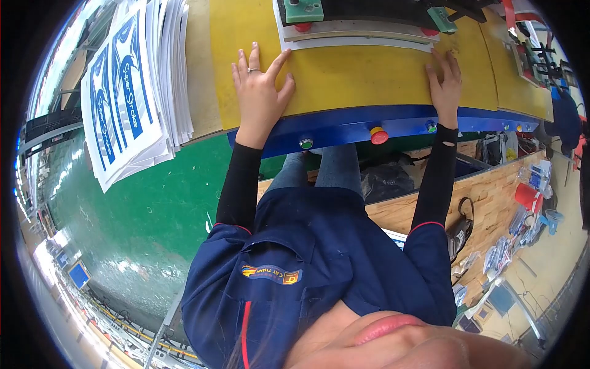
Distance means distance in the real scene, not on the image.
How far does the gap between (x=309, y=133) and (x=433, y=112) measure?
278 mm

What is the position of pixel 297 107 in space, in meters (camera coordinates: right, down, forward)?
(-0.016, -0.138, 0.309)

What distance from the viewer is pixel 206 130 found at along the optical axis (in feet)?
1.03

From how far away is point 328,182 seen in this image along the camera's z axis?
62.3 centimetres

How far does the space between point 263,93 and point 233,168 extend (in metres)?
0.14

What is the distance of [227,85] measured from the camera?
283 mm

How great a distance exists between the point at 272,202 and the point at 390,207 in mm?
462

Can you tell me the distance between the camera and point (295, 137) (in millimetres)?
385

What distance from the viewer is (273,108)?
276 millimetres

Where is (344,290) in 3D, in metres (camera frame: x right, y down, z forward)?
(0.045, 0.123, 0.198)

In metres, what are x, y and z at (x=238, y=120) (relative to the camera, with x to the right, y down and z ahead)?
(-0.123, -0.119, 0.309)

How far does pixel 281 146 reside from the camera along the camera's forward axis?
1.337 ft

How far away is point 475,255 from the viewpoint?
0.86 m

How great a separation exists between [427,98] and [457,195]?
24.90 inches

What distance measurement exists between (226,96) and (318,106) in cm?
16.8

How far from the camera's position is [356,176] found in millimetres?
637

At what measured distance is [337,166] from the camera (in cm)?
64.0
